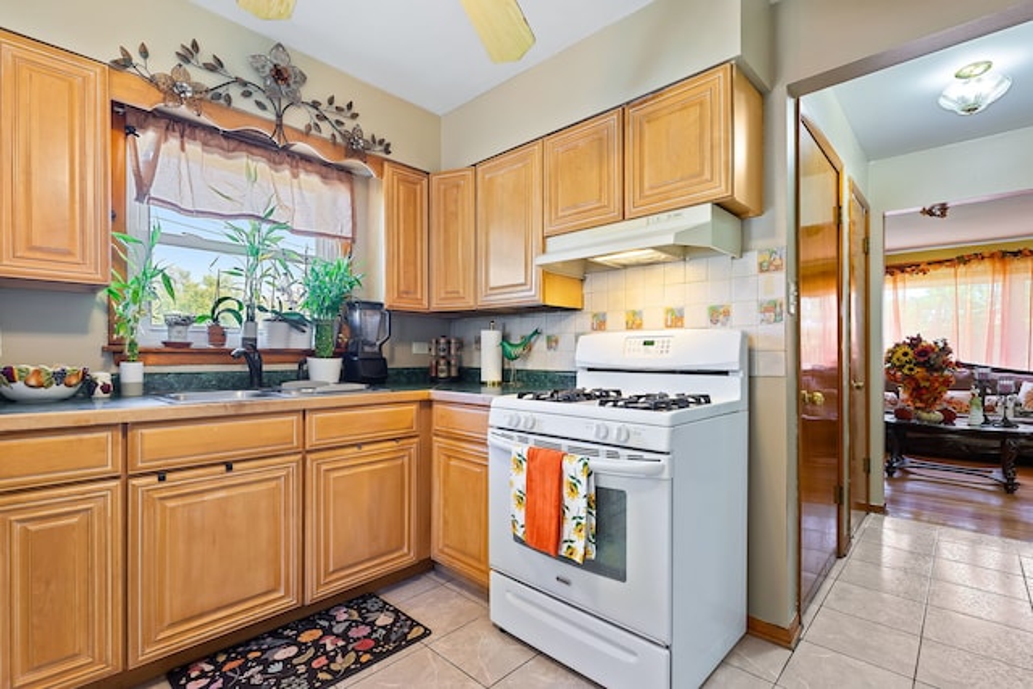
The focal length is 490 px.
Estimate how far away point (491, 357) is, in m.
2.775
